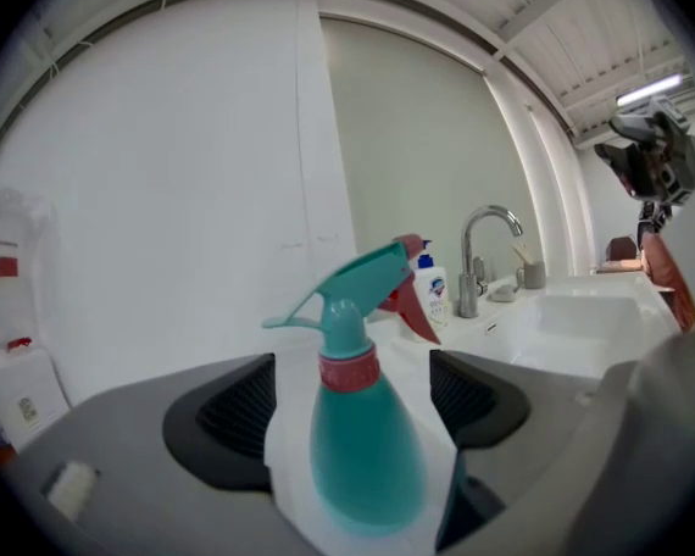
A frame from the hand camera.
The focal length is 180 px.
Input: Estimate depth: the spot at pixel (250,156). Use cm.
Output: 34.5 cm
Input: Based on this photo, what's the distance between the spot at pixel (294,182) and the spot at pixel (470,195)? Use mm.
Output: 769 mm
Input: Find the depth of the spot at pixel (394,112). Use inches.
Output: 23.5 in
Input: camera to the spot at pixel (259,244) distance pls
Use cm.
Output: 35.5 cm
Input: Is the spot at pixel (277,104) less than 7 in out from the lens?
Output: no
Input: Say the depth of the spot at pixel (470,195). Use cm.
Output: 69.8 cm
